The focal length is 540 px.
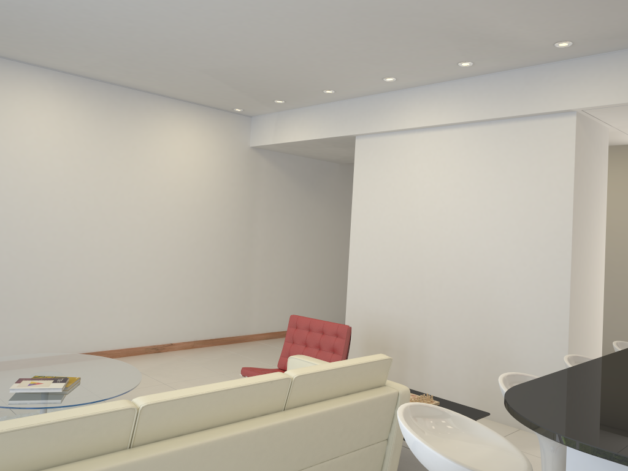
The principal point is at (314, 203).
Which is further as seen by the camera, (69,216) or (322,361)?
(69,216)

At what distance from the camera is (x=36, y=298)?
5756 mm

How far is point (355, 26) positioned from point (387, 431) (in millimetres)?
2859

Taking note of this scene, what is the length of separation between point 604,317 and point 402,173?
3.92m

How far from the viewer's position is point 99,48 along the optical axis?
507cm

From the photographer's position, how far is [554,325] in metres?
4.59

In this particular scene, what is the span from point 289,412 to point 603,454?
5.70 feet

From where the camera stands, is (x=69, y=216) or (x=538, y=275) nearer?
(x=538, y=275)

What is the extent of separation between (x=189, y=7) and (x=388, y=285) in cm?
346

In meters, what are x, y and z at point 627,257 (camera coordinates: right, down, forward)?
(4.23, 0.73, 7.32)

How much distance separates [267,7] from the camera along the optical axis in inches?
153

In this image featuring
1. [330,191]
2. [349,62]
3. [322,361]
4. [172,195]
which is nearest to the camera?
[322,361]

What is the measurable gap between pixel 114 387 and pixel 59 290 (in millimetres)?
2449

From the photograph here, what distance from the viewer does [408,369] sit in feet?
18.4

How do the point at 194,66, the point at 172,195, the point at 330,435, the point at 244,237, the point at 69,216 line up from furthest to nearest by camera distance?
1. the point at 244,237
2. the point at 172,195
3. the point at 69,216
4. the point at 194,66
5. the point at 330,435

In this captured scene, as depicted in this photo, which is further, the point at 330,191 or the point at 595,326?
the point at 330,191

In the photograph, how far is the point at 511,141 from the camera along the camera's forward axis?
4996 mm

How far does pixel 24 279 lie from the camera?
18.6 feet

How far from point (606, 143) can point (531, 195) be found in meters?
1.00

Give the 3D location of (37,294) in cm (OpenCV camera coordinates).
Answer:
(-293, 97, 577)

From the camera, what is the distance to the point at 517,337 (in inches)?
189

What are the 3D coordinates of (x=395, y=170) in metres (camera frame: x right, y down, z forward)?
(0.89, -0.36, 5.93)

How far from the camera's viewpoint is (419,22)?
4.01 m
